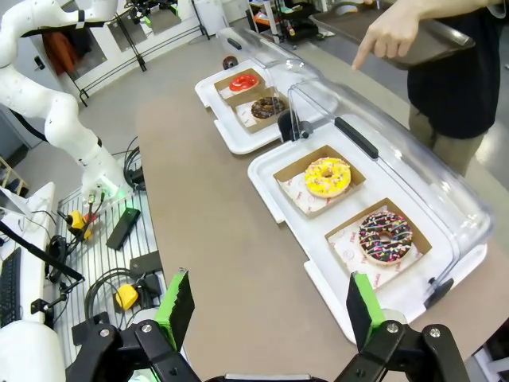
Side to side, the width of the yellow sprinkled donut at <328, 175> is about 4 in.
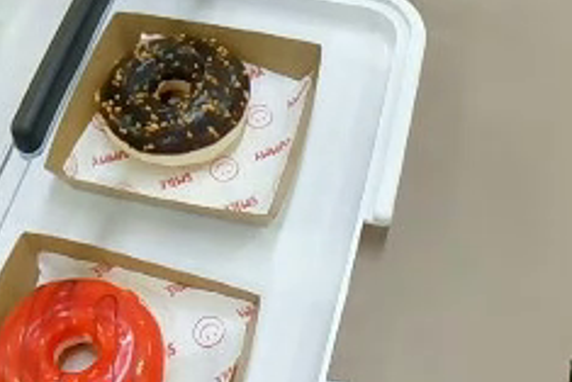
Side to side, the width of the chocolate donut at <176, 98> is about 4 in.
